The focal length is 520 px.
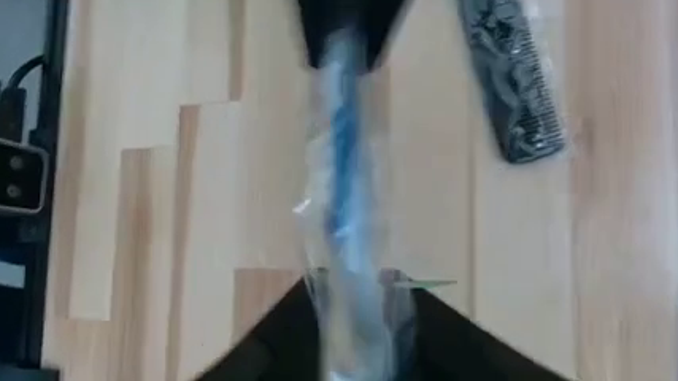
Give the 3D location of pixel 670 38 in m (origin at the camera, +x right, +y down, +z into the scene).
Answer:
(0.154, -0.070, 0.251)

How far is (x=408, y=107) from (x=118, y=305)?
0.700ft

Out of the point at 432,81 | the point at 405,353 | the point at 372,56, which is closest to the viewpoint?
the point at 405,353

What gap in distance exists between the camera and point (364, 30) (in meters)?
0.111

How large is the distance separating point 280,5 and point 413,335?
0.270m

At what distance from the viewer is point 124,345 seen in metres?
0.308

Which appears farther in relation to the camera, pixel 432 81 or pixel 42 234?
pixel 42 234

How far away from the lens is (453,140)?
0.272 m

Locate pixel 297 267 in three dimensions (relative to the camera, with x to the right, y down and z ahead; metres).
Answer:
(-0.023, 0.043, 0.285)

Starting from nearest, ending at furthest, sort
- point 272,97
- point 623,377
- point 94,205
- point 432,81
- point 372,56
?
point 372,56
point 623,377
point 432,81
point 272,97
point 94,205

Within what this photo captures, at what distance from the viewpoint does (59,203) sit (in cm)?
33.7

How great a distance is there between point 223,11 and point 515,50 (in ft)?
0.575

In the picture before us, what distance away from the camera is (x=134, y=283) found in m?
0.312

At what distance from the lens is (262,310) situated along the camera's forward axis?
0.287 m

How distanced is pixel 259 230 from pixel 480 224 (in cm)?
12.1

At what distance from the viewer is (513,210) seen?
259mm

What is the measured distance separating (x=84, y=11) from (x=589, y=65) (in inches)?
12.68

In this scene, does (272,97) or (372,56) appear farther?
(272,97)

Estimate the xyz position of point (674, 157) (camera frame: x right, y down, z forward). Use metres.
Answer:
(0.152, -0.015, 0.243)

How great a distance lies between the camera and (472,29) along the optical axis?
27.6cm

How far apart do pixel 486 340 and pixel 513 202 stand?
196mm

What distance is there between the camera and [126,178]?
1.065 ft

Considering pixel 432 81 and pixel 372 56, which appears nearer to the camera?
pixel 372 56
